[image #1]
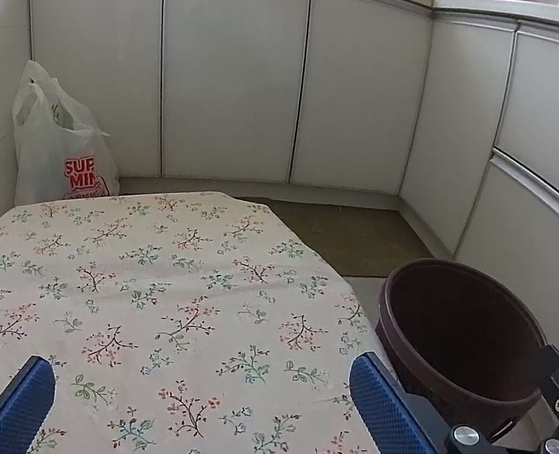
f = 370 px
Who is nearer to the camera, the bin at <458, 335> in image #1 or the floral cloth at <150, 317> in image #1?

floral cloth

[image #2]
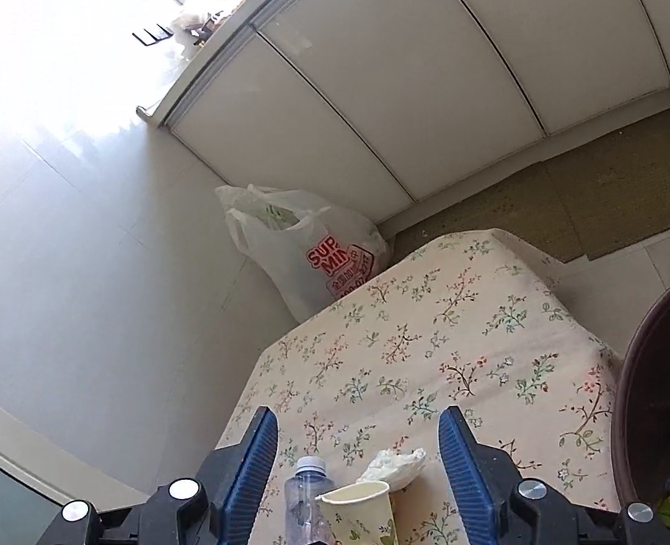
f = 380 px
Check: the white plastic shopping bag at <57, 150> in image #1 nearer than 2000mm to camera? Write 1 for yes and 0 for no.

1

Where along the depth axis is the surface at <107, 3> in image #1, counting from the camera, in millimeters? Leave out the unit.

802

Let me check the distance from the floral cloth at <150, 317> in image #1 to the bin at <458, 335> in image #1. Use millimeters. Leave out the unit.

469

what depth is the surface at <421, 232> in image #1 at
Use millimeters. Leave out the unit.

1170

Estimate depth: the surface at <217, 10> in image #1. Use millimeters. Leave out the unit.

879

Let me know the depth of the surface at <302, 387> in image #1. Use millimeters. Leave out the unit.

323

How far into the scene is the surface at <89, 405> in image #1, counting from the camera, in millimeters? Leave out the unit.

258

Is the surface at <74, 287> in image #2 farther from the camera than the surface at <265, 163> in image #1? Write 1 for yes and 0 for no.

0

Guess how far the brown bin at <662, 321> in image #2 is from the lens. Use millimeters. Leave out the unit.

209

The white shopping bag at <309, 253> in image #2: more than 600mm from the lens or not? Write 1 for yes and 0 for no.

1

